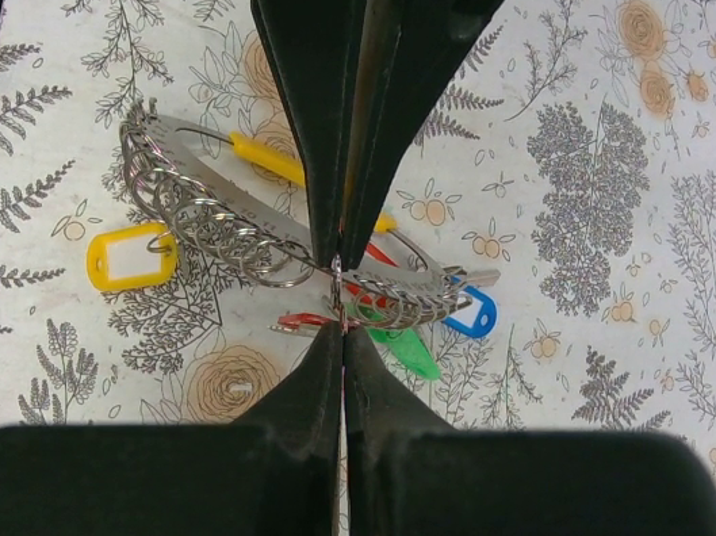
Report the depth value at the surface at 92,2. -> Approximately 21.3 cm.
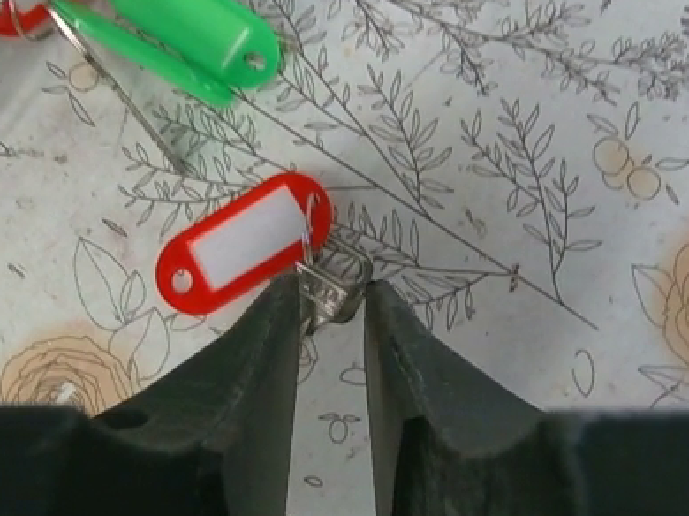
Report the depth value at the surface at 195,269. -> Approximately 17.4 cm.
